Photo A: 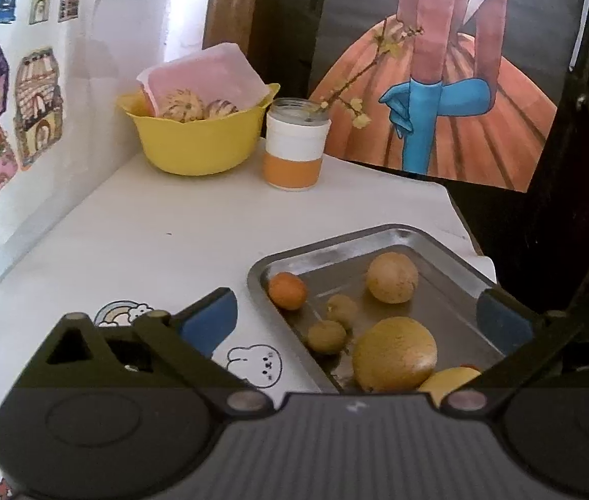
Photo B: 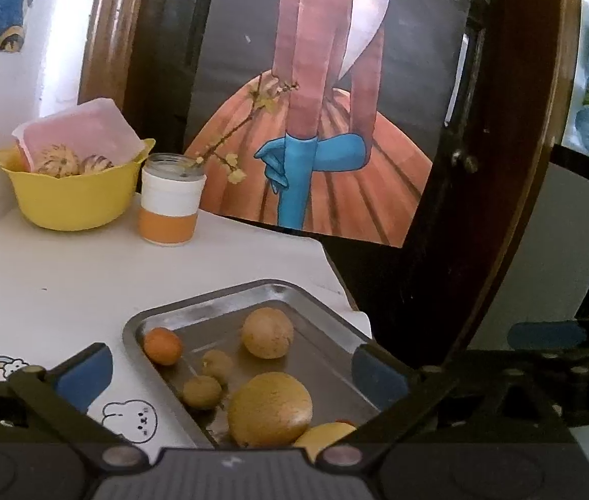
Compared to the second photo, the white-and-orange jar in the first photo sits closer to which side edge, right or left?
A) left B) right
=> B)
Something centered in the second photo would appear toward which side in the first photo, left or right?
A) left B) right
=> B)
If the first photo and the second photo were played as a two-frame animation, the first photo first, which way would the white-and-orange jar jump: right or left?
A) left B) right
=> A)
